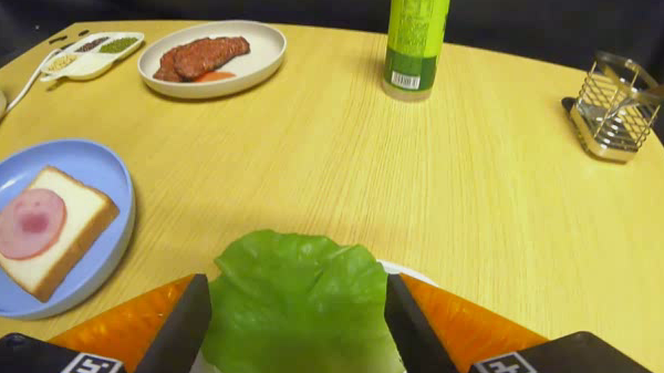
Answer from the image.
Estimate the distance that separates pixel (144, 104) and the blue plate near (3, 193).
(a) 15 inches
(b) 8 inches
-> (b) 8 inches
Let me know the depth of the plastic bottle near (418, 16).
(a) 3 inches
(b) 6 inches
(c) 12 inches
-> (c) 12 inches
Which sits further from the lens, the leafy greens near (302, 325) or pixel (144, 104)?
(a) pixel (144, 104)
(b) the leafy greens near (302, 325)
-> (a) pixel (144, 104)
